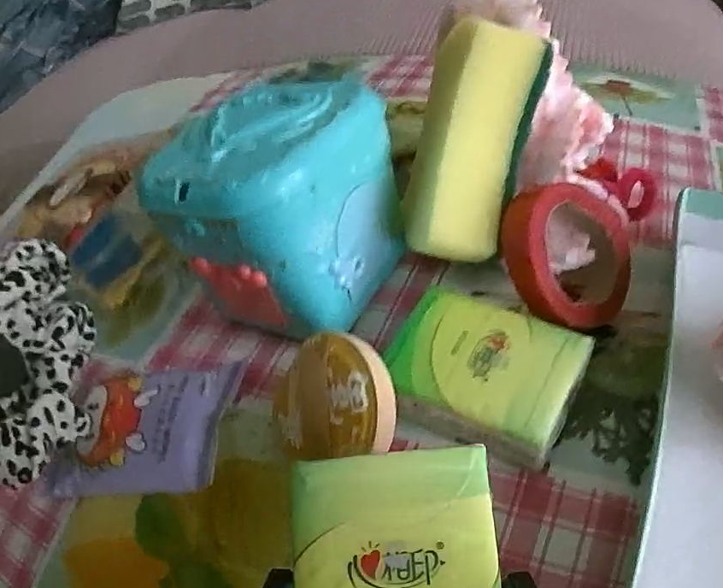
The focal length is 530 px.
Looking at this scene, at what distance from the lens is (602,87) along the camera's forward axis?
1.064 feet

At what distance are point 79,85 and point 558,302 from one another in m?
0.94

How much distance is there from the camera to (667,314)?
188mm

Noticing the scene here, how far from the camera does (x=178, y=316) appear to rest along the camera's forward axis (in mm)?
256

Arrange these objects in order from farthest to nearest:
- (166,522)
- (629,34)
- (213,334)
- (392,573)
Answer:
(629,34) → (213,334) → (166,522) → (392,573)

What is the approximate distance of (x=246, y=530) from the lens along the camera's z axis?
6.54 inches

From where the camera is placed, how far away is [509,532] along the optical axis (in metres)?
0.14

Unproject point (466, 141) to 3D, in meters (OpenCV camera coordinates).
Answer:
(0.035, -0.055, 0.178)

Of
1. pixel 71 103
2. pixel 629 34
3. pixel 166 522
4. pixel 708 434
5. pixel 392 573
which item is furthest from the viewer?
pixel 71 103

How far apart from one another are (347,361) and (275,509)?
5.9 centimetres

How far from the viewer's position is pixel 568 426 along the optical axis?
0.543 feet

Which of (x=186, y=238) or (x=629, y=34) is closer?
(x=186, y=238)

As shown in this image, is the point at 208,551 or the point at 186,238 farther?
the point at 186,238

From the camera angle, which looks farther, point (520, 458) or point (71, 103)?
point (71, 103)

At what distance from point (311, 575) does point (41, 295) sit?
13.4cm

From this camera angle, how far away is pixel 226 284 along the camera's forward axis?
20.2cm

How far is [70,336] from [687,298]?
232 millimetres

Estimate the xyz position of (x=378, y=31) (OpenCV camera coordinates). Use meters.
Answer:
(0.013, -0.285, 0.512)

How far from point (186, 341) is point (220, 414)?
0.190ft

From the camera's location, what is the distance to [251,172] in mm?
159

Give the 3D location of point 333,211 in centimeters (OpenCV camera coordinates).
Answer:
(-1.0, -2.9, 18.0)

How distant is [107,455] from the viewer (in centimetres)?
18.5

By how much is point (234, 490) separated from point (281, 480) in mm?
19
